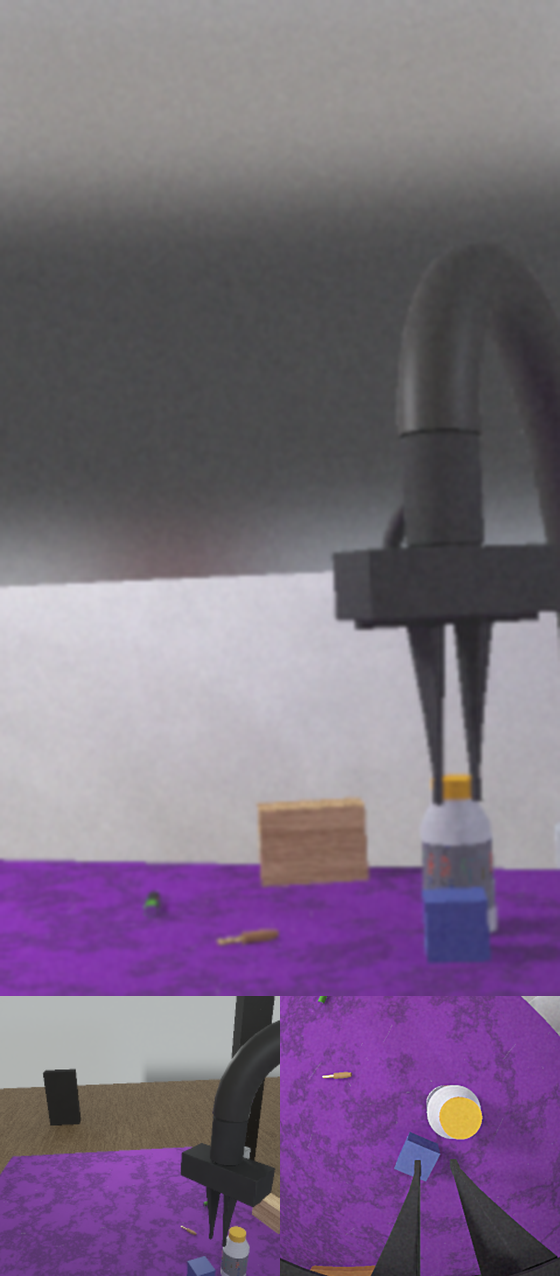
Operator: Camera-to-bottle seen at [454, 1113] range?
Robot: Around 13 centimetres.
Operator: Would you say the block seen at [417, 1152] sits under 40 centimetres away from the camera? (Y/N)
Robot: Y
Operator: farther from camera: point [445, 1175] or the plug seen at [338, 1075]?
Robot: Point [445, 1175] is the farther one.
